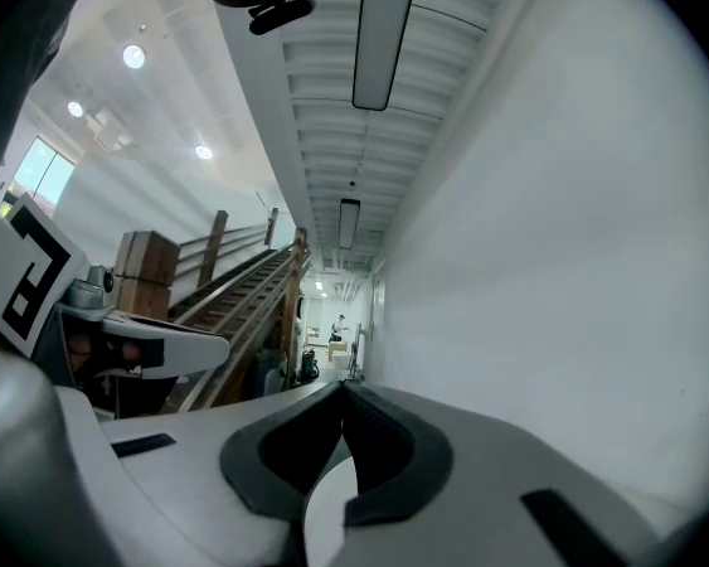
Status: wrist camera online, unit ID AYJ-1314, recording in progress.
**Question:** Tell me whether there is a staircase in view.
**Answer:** Yes, there is.

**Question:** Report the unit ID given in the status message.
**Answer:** The unit ID is AYJ-1314.

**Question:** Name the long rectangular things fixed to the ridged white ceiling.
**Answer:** Ceiling lights

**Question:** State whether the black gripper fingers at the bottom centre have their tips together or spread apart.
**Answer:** The tips of the gripper fingers are together.

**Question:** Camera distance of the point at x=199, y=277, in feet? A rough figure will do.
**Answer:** ~8 feet

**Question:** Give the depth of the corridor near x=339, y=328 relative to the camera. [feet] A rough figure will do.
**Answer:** ~13 feet

